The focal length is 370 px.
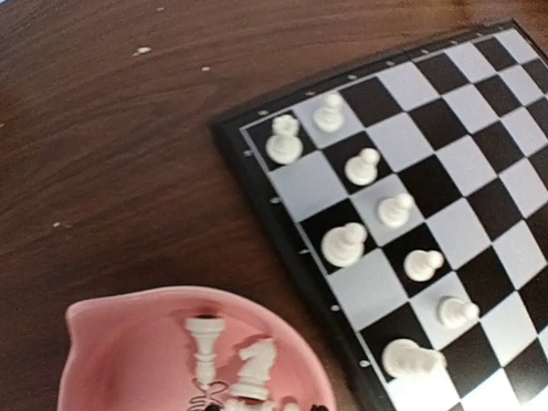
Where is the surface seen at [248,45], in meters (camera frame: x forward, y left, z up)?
(0.253, 0.018, 0.116)

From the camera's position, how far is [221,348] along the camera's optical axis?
0.569 ft

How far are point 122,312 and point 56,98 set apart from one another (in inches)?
7.20

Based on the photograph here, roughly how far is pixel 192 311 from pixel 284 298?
0.05 metres

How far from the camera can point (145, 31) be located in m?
0.26

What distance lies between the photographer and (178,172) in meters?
0.22

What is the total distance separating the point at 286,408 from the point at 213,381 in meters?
0.04

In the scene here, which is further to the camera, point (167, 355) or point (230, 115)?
point (230, 115)

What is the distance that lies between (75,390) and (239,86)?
0.672ft

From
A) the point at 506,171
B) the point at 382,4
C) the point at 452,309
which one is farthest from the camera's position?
the point at 382,4

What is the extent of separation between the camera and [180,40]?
25.6 centimetres

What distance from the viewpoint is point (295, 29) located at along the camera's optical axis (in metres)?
0.26

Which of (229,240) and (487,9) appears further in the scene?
(487,9)

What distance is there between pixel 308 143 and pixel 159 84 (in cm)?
11.5

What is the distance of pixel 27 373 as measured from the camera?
0.17 metres

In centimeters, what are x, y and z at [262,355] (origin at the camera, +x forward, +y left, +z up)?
(16.6, 0.5, -7.1)

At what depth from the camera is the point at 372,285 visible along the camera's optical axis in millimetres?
181

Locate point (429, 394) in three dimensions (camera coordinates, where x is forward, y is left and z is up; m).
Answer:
(0.161, -0.080, -0.095)

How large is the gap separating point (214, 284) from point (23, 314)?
125mm

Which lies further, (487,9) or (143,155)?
(487,9)

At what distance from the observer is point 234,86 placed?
240 mm

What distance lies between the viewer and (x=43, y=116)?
0.23 metres

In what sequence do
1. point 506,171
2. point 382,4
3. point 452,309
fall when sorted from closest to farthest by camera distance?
point 452,309 → point 506,171 → point 382,4
